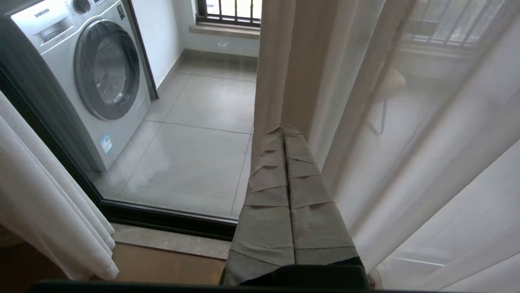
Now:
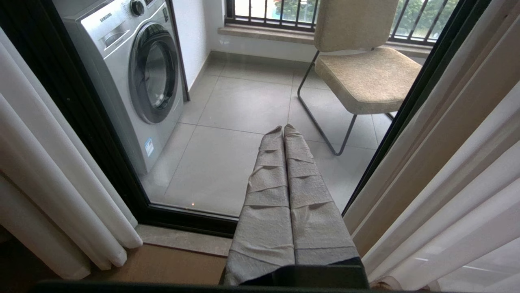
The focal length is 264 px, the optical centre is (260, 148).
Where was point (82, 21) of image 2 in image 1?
[12, 16]
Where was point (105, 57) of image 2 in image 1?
[43, 53]
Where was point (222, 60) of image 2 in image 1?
[195, 59]
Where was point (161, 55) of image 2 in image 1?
[119, 53]
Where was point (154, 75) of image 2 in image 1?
[113, 72]
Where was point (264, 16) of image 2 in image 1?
[235, 14]
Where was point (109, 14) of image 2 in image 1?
[47, 9]
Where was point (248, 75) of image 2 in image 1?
[220, 73]
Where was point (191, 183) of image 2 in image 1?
[151, 180]
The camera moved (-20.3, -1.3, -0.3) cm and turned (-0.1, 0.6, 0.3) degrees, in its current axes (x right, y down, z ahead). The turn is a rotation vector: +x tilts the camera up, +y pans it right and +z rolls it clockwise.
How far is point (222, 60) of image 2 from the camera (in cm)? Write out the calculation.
In image 1: (195, 59)
Lens distortion: small
Without the rotation = (195, 59) rotated by (0.1, -0.6, -0.3) degrees = (192, 59)
Disparity in x = 192 - 222 = -30 px
Pixels from centre = 192 - 260 = -68 px
Depth = (focal length * move right - pixels from centre * move ahead) / disparity = (264 * (-20.3) - (-68) * (-0.3)) / (-30) = (-5359.2 - 20.4) / (-30) = -5379.6 / (-30) = 179.3 cm
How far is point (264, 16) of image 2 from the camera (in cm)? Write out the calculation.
In image 1: (235, 14)
Lens distortion: small
Without the rotation = (235, 14) rotated by (0.1, -0.6, -0.3) degrees = (231, 13)
Disparity in x = 231 - 264 = -33 px
Pixels from centre = 231 - 260 = -29 px
Depth = (focal length * move right - pixels from centre * move ahead) / disparity = (264 * (-20.3) - (-29) * (-0.3)) / (-33) = (-5359.2 - 8.7) / (-33) = -5367.9 / (-33) = 162.7 cm
